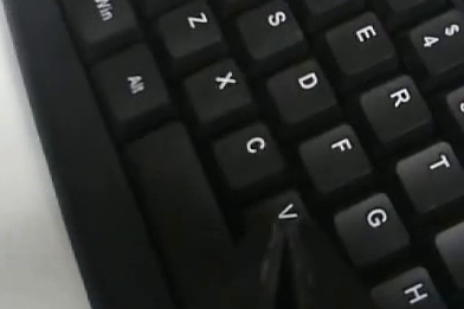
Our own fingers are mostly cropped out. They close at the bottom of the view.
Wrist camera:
Relative to the jaws, the side-to-side position of the keyboard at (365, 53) is 22 mm right.
The gripper's remaining advance to be level with the keyboard is 46 mm.
In the camera picture, the vertical way to aim at the keyboard is up.
